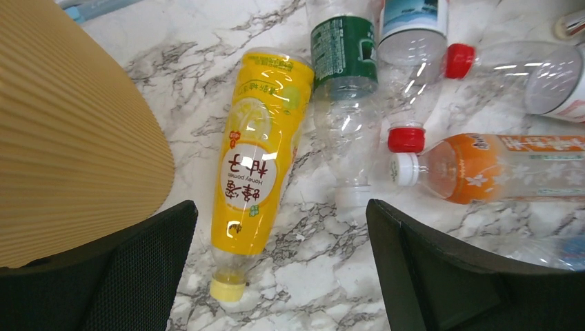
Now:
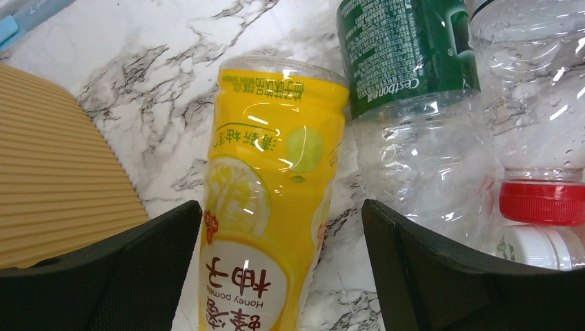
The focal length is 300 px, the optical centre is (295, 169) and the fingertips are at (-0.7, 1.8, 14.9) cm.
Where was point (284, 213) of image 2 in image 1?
[278, 130]
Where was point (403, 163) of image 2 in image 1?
[340, 125]
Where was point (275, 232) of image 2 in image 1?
[272, 140]
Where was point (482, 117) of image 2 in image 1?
[384, 103]
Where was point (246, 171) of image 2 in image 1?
[260, 105]
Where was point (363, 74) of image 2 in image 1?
[318, 66]
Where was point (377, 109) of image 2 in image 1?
[323, 83]
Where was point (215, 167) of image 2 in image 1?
[240, 104]
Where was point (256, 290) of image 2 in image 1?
[259, 173]
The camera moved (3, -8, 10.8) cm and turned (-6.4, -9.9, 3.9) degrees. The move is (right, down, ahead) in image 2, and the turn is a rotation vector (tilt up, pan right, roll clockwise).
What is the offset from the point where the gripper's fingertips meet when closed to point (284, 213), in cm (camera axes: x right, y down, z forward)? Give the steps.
In image 1: (278, 130)
Lens distortion: small
With the camera's turn undone = (278, 130) rotated by (6.4, 9.9, -3.9) degrees = (326, 94)
Shift in y = 94 − 213 = -119 px
Pixels from centre = 94 − 169 = -75 px
Depth = (focal length × move down − pixels from centre × move ahead) ÷ shift = (300 × (-8) − (-75) × 10.8) ÷ (-119) = (-2400 − (-810)) ÷ (-119) = -1590 ÷ (-119) = 13.4 cm
Right of the camera = (x − centre x) × depth ÷ focal length = (284 − 295) × 13.4 ÷ 300 = -0.5 cm
Down from the camera = (y − centre y) × depth ÷ focal length = (213 − 169) × 13.4 ÷ 300 = 2.0 cm
From the fingertips = (right, down, depth) − fingertips = (-0.5, 2.0, 13.4) − (-0.7, 1.8, 14.9) = (0.2, 0.2, -1.5) cm
Between the fingers? maybe
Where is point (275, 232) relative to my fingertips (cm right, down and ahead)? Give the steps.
In image 1: (272, 140)
Lens distortion: small
With the camera's turn undone = (272, 140) rotated by (6.4, 9.9, -3.9) degrees = (321, 105)
Shift in y = 105 − 232 = -127 px
Pixels from centre = 105 − 169 = -64 px
Depth = (focal length × move down − pixels from centre × move ahead) ÷ shift = (300 × (-8) − (-64) × 10.8) ÷ (-127) = (-2400 − (-691.2)) ÷ (-127) = -1708.8 ÷ (-127) = 13.5 cm
Right of the camera = (x − centre x) × depth ÷ focal length = (275 − 295) × 13.5 ÷ 300 = -0.9 cm
Down from the camera = (y − centre y) × depth ÷ focal length = (232 − 169) × 13.5 ÷ 300 = 2.8 cm
From the fingertips = (right, down, depth) − fingertips = (-0.9, 2.8, 13.5) − (-0.7, 1.8, 14.9) = (-0.2, 1.0, -1.4) cm
Between the fingers? yes
